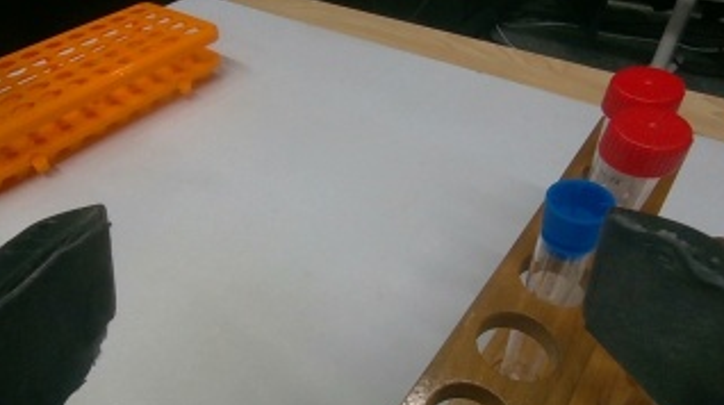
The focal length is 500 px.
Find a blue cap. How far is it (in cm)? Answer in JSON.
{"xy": [581, 203], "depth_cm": 13.1}
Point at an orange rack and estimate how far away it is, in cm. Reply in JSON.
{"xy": [37, 101], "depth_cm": 36.6}
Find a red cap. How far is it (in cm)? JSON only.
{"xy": [647, 135], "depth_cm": 13.8}
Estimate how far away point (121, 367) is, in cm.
24.7
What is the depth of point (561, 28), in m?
1.812
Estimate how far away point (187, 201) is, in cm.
33.7
